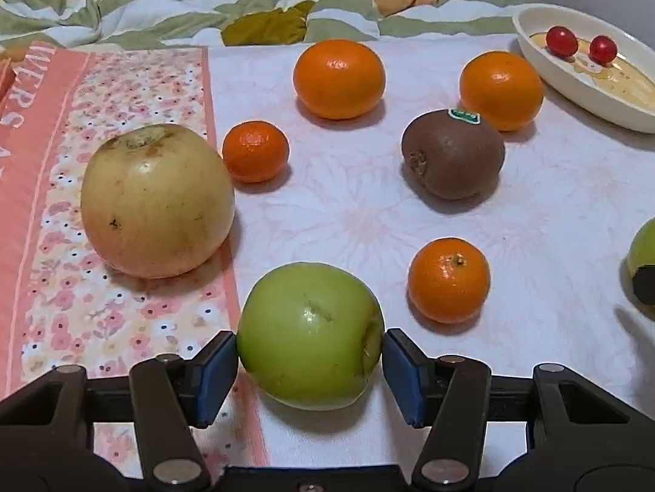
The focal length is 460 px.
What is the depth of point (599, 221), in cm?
24.1
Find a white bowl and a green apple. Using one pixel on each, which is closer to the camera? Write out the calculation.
White bowl: pixel (531, 20), depth ≈ 37.6 cm
Green apple: pixel (312, 325), depth ≈ 13.5 cm
Comparison: 13.5 < 37.6
Answer: green apple
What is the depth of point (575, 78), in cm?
28.8
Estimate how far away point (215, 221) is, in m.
0.194
